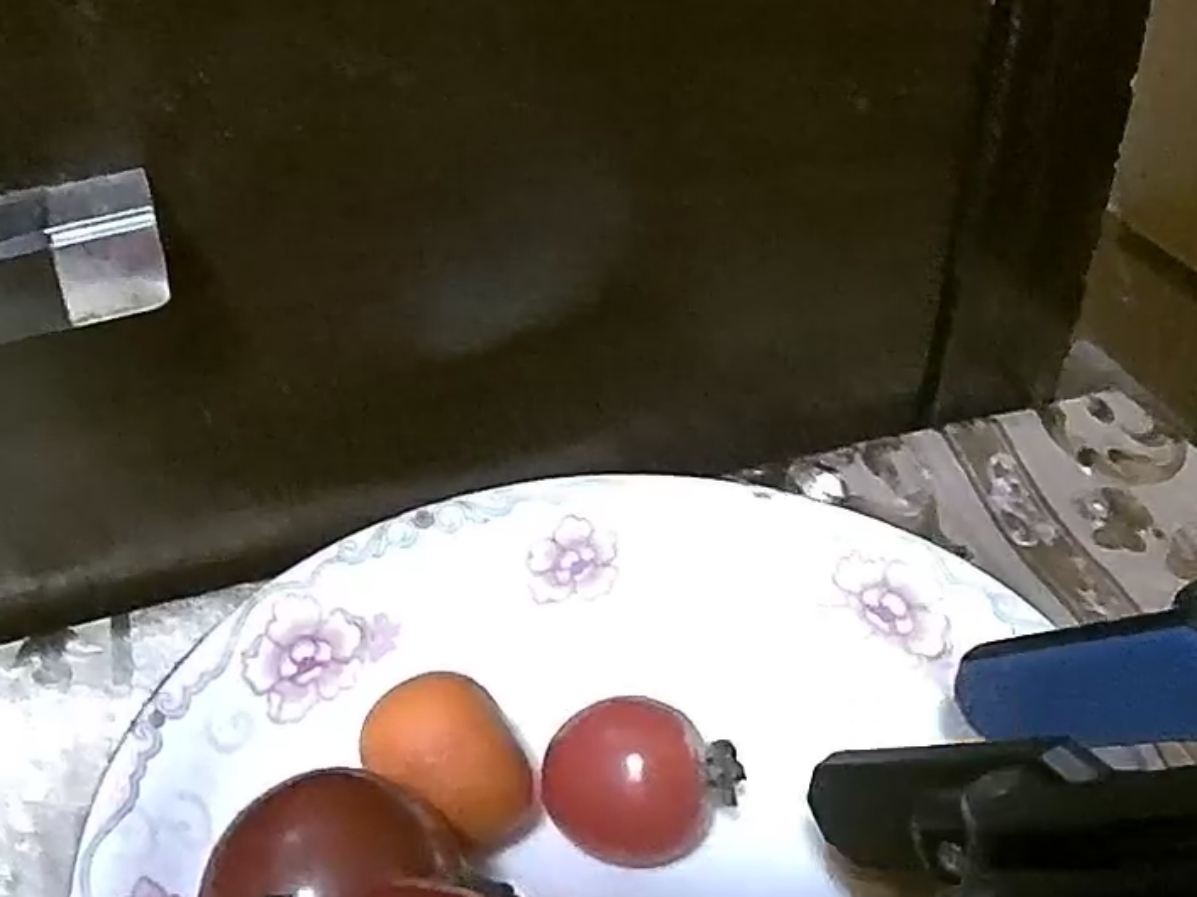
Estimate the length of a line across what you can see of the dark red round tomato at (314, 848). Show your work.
Real size ≈ 3.5 cm
Edges: (199, 895), (424, 805)
Apparent size = sqrt((424 - 199)^2 + (895 - 805)^2) = 242 px
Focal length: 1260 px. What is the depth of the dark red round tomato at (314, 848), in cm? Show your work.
Depth = focal length * real size / apparent size = 1260 * 3.5 / 242 = 18.2 cm
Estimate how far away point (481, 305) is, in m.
0.241
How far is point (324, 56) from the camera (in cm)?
19.7
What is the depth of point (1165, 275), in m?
0.733
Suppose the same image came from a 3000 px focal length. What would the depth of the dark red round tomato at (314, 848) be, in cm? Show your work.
Depth = focal length * real size / apparent size = 3000 * 3.5 / 242 = 43.4 cm
